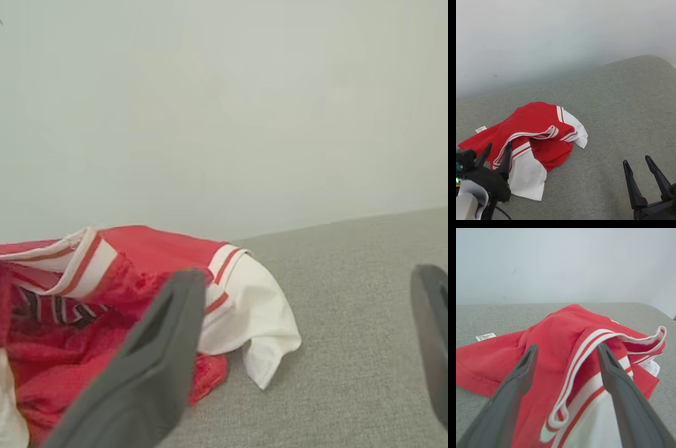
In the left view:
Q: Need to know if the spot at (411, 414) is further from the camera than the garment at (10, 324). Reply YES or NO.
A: NO
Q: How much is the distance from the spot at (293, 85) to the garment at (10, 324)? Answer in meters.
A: About 0.458 m, straight-line.
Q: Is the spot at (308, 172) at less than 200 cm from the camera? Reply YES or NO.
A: YES
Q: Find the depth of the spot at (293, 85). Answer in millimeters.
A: That's 641 mm.
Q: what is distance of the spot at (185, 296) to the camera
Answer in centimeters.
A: 10.1 cm.
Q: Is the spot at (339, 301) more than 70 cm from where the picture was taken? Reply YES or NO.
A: NO
